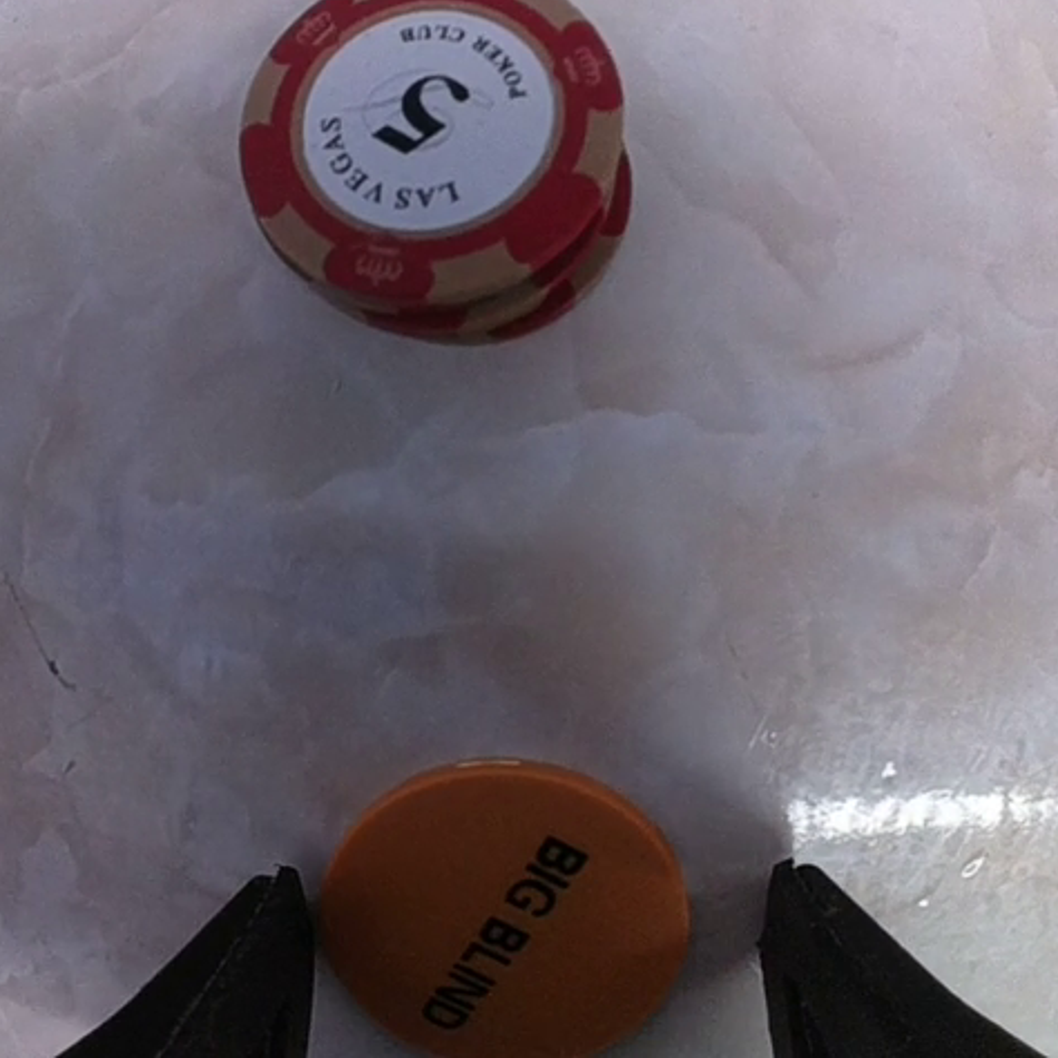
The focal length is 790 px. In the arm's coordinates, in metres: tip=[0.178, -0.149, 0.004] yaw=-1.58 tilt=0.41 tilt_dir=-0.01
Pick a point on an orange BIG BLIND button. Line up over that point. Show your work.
Orange BIG BLIND button: at (505, 914)
Going straight down, the gripper lands at: (533, 914)
Error right in the picture ≈ -0.003 m
Error up in the picture ≈ 0.002 m
Picture right, in the arm's axes = (cos(yaw), sin(yaw)) = (cos(-1.58), sin(-1.58)) = (-0.009, -1.000)
Picture up, in the arm's axes = (-sin(yaw), cos(yaw)) = (1.000, -0.009)
Move = error right * picture right + error up * picture up = -0.003 * (-0.009, -1.000) + 0.002 * (1.000, -0.009) = (0.002, 0.003) m
Goal = tip + move = (0.178, -0.149) + (0.002, 0.003) = (0.180, -0.146) m
Distance to move = sqrt(0.002^2 + 0.003^2) = 0.004 m
Lined up before the move (within 0.02 m)? 0.004 < 0.02, so yes
